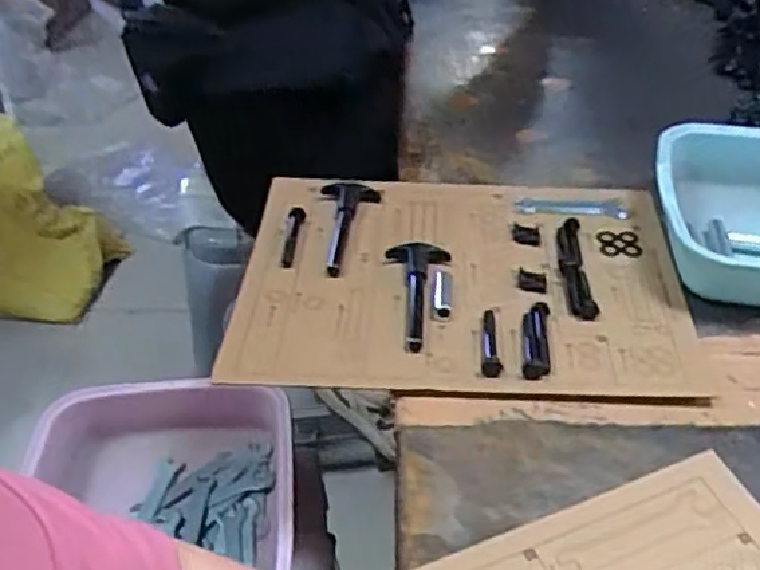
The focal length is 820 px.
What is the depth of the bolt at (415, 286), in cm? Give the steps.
Edge pixels: (396, 245), (420, 351)
Physical size across the line of sight: about 9.0 cm
Apparent size = sqrt((420 - 396)^2 + (351 - 245)^2) = 109 px
Distance from the camera = focal length * physical size / apparent size = 820 * 9.0 / 109 = 67.7 cm
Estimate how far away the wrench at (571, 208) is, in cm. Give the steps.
Edge pixels: (514, 204), (627, 210)
Physical size across the line of sight: about 10.9 cm
Apparent size = sqrt((627 - 514)^2 + (210 - 204)^2) = 113 px
Distance from the camera = focal length * physical size / apparent size = 820 * 10.9 / 113 = 79.1 cm
